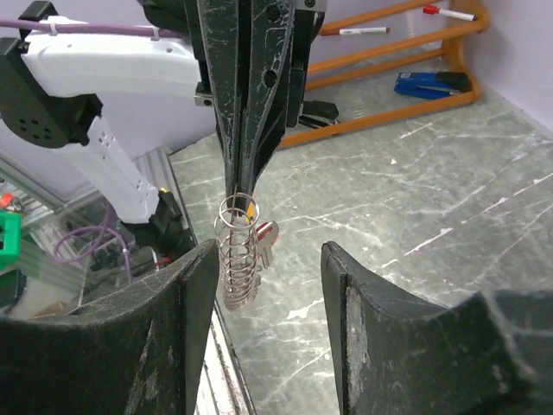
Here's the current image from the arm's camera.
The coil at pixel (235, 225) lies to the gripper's left.
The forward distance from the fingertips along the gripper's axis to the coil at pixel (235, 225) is 3 cm.
